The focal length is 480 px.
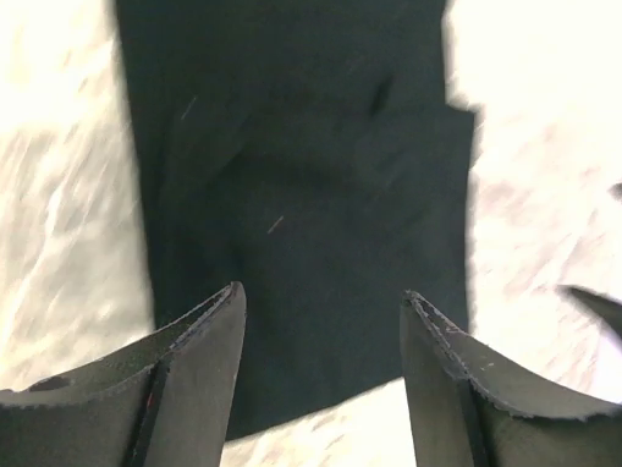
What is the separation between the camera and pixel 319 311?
35.1 cm

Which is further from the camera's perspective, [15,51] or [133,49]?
[133,49]

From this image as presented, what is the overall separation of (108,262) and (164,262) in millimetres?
30

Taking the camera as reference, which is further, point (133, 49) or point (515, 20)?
point (515, 20)

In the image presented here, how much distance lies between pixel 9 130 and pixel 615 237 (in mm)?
700

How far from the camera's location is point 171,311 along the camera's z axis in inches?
11.37

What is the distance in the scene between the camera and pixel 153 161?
270 millimetres

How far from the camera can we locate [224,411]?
12.5cm

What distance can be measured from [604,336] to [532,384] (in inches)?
28.50

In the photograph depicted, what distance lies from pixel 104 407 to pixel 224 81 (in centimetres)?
24.7

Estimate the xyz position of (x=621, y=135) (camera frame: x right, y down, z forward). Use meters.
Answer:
(0.409, -0.130, 0.603)

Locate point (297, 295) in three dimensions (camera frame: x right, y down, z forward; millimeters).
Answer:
(-9, 43, 337)

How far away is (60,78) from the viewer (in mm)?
243

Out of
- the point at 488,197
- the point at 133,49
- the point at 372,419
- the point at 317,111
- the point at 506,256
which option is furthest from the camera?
the point at 506,256

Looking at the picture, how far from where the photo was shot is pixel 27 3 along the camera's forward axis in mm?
231

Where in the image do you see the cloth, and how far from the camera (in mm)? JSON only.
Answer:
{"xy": [307, 191], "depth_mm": 327}

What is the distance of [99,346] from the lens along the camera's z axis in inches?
10.73

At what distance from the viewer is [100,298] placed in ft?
0.883
